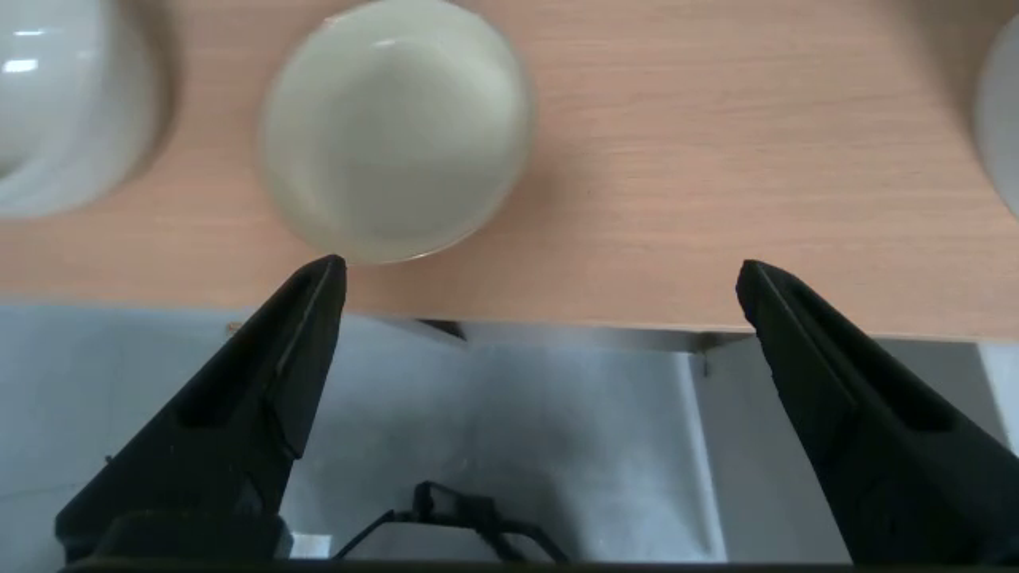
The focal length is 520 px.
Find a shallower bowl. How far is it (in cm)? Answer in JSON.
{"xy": [395, 129], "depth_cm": 29.7}
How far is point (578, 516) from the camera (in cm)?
97.2
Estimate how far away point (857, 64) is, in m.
0.27
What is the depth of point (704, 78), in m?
0.28
